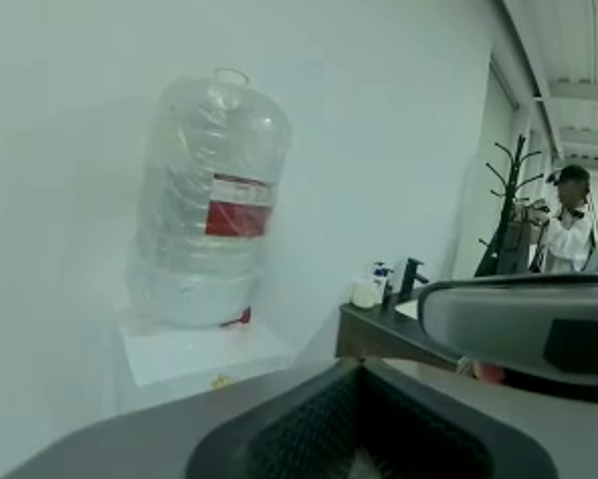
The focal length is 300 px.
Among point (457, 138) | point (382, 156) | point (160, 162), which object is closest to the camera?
point (160, 162)

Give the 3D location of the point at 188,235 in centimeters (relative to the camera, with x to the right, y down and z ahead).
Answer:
(-17.3, -0.5, 47.8)

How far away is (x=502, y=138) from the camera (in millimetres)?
2498

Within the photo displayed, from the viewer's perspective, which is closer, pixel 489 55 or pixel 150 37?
pixel 150 37

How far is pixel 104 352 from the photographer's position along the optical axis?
632mm

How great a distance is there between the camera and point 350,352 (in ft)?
3.656

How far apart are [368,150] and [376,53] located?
35.6cm

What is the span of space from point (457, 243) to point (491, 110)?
4.519 feet

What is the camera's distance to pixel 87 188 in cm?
55.4

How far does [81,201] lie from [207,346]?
1.208ft

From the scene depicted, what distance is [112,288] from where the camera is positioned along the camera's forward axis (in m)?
0.623

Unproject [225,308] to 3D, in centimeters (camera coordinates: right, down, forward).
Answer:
(-13.6, 12.5, 55.9)

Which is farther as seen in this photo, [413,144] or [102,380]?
[413,144]

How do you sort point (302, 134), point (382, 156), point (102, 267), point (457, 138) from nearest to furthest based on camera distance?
point (102, 267), point (302, 134), point (382, 156), point (457, 138)

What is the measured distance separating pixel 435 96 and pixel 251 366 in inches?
53.54

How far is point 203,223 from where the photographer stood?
0.479m

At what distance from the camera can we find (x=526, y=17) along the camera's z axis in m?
1.516

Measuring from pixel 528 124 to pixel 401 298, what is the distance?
2912 millimetres

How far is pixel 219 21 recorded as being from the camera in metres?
0.610

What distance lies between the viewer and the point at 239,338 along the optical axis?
0.595m

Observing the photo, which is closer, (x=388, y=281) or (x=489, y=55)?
(x=388, y=281)

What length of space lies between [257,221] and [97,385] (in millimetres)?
548

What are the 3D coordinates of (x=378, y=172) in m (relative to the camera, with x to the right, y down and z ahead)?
(0.297, -0.252, 1.100)
